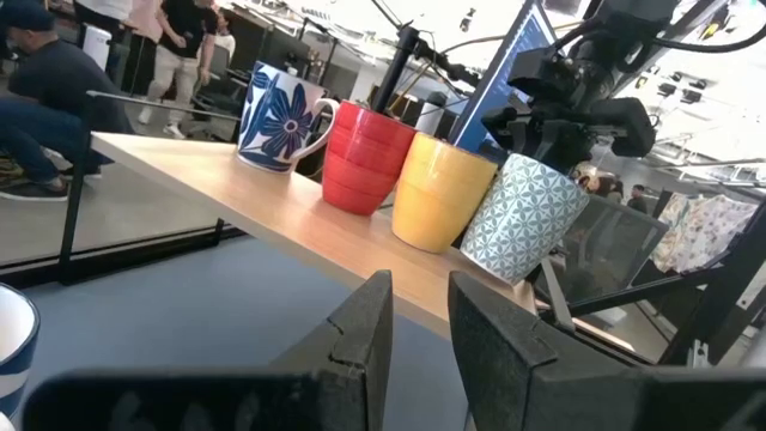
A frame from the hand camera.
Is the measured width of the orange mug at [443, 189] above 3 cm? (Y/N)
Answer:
Y
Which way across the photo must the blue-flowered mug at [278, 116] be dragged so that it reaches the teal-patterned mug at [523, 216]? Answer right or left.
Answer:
right
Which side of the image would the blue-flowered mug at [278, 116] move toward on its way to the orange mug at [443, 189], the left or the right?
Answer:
right
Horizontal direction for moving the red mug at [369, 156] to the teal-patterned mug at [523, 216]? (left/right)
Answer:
right
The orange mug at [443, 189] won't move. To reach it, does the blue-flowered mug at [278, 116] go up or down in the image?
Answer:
down
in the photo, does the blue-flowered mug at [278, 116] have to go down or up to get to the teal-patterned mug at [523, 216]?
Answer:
down
